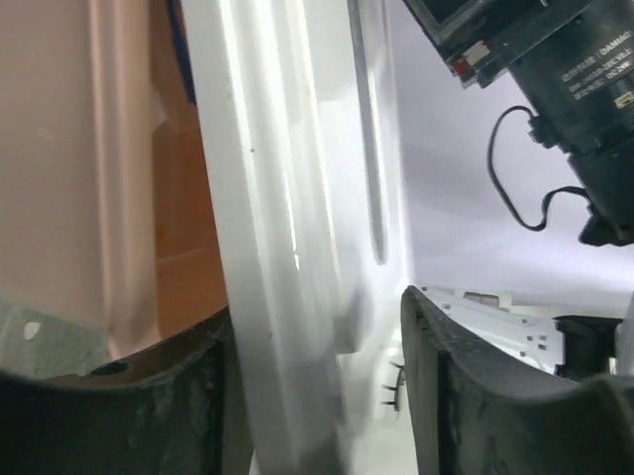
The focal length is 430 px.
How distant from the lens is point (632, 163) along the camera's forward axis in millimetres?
179

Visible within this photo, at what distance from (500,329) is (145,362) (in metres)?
0.391

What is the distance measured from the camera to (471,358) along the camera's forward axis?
8.0 centimetres

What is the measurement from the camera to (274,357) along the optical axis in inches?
3.69

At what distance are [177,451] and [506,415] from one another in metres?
0.051

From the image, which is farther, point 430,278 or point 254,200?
point 430,278

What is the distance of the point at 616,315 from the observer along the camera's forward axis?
0.628 metres

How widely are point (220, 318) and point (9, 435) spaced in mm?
67

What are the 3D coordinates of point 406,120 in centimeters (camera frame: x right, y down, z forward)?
(12.9, -16.8, 60.5)

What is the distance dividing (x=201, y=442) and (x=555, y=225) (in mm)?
642

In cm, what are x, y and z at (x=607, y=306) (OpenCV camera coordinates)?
(45.7, 10.8, 63.0)

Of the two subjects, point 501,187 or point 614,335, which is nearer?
point 614,335

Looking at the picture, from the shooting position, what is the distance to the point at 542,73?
0.182 meters

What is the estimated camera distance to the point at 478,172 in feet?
1.985

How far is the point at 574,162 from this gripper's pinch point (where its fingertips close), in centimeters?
14.2

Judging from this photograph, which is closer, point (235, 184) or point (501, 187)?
point (235, 184)

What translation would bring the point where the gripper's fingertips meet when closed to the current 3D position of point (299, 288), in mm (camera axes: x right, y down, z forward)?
(-11, -7, -50)

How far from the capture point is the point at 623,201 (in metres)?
0.189

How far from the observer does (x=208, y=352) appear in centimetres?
8.7

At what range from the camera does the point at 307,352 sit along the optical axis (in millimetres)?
99

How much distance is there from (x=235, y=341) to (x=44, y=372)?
0.238 m

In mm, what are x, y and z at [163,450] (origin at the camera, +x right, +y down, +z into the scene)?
(-23, 32, 66)

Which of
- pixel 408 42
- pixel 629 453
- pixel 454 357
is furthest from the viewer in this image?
pixel 408 42

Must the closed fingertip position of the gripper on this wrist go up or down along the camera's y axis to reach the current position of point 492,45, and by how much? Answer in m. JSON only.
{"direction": "up", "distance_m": 0.099}

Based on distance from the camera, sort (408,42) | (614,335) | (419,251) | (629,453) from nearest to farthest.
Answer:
(629,453) < (614,335) < (408,42) < (419,251)

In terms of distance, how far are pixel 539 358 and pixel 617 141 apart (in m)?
0.276

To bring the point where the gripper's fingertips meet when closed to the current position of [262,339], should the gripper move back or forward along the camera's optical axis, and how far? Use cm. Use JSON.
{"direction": "back", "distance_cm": 5.5}
